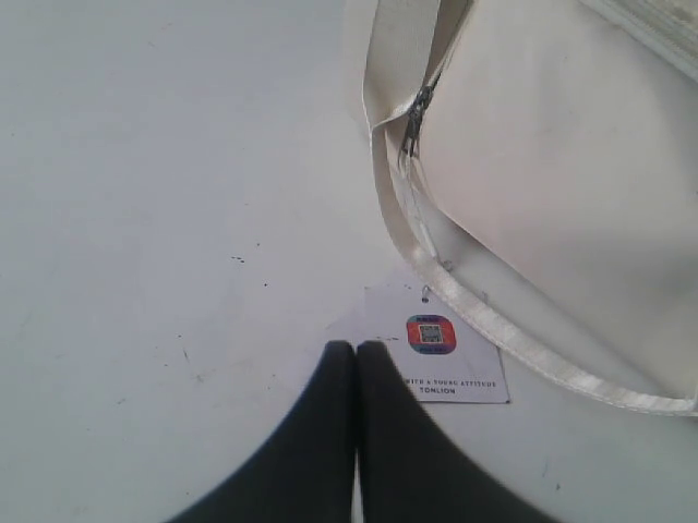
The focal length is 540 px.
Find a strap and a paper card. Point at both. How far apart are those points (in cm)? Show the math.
Strap: at (404, 22), depth: about 29.1 cm
Paper card: at (447, 364), depth: about 27.5 cm
Difference in the image plane: about 18.2 cm
Depth difference = 29.1 - 27.5 = 1.6 cm
Distance = sqrt(difference in the image plane^2 + depth difference^2) = sqrt(18.2^2 + 1.6^2) = 18.3 cm
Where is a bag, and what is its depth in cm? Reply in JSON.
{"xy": [537, 120], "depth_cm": 24.6}
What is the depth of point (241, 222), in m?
0.354
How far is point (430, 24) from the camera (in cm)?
28.2
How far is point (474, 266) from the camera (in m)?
0.324
